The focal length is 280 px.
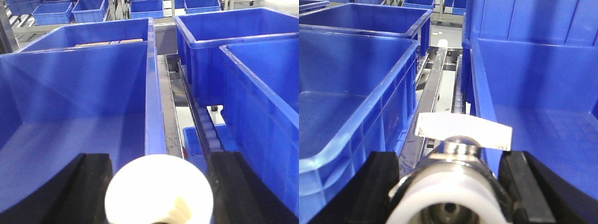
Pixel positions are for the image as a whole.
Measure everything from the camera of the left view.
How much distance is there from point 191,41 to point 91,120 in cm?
29.6

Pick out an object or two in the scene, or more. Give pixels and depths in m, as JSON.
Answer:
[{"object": "valve", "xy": [158, 193], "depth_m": 0.097}]

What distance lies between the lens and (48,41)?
2.778ft

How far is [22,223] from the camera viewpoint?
0.072 m

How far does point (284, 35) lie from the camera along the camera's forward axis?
23.38 inches

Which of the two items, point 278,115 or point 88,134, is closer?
point 278,115

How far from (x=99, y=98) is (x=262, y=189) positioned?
58.7 cm

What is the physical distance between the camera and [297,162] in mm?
308

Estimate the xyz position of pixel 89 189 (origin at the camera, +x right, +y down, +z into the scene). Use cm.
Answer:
(-2.1, 2.7, 9.9)

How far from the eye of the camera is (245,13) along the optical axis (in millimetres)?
1004

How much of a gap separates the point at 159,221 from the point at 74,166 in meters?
0.037

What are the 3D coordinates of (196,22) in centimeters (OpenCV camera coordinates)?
(18.0, -34.1, 102.2)

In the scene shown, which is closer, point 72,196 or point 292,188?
point 72,196

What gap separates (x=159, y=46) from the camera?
1.143 metres

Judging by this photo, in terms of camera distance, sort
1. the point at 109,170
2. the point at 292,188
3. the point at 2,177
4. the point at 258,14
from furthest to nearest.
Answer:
the point at 258,14 > the point at 2,177 > the point at 292,188 > the point at 109,170

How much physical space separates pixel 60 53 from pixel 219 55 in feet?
1.171

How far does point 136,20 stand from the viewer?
0.987 m

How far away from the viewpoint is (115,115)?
26.11 inches
